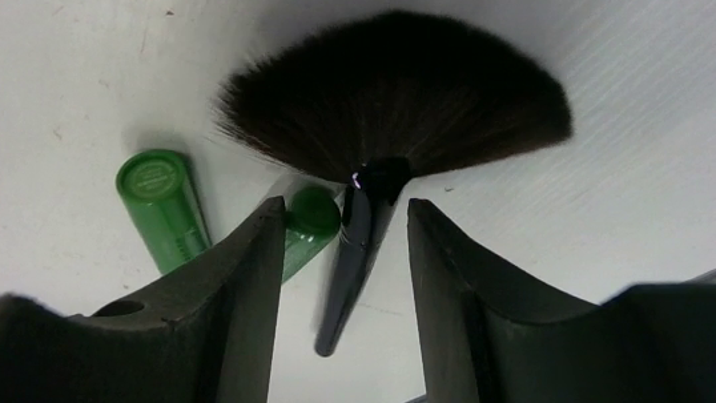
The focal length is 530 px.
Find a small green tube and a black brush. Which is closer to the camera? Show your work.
Small green tube: at (153, 181), depth ≈ 14.5 cm
Black brush: at (387, 99), depth ≈ 12.3 cm
Comparison: 12.3 < 14.5
Closer to the camera: black brush
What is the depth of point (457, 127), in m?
0.128
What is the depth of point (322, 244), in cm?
15.9
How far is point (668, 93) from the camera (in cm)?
12.2
